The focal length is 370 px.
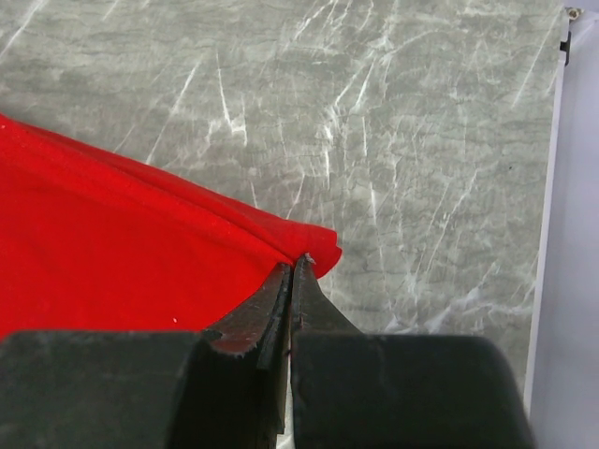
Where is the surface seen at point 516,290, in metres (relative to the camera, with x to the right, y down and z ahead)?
(0.131, 0.043, 0.229)

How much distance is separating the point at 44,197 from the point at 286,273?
0.151 m

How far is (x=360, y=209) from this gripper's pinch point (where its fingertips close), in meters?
0.094

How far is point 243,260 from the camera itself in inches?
7.59

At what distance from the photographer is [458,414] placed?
0.029 meters

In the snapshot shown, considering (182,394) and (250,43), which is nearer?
(182,394)

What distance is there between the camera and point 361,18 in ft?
0.818

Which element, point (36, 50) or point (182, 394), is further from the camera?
point (36, 50)

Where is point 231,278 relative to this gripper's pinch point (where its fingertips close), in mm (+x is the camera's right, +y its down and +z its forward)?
(-34, 11, 44)

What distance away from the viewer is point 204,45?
9.45 inches

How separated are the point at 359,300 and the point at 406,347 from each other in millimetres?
194

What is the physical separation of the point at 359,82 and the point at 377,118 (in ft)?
0.088

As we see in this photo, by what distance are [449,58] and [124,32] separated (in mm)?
217

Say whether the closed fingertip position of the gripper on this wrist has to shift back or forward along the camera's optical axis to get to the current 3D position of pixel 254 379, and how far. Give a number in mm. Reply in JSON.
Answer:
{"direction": "back", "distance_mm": 101}

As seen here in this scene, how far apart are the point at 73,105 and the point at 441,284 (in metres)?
0.256

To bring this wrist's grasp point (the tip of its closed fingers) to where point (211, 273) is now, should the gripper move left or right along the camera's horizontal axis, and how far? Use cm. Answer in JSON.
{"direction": "left", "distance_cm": 4.4}

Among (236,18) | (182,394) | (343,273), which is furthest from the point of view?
(236,18)

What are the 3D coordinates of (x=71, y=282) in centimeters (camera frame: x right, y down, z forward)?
(-12.0, 3.1, 18.7)

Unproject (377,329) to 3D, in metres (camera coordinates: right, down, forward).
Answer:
(0.043, 0.064, 0.220)

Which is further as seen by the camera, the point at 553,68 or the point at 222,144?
the point at 553,68

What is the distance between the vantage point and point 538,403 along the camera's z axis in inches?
8.69

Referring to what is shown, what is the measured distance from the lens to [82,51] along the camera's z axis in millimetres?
235

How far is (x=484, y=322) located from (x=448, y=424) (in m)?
0.223

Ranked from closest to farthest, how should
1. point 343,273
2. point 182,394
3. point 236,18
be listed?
1. point 182,394
2. point 343,273
3. point 236,18

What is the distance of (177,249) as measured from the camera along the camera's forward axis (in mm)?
193

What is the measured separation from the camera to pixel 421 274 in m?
0.227

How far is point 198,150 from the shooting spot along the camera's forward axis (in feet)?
0.754
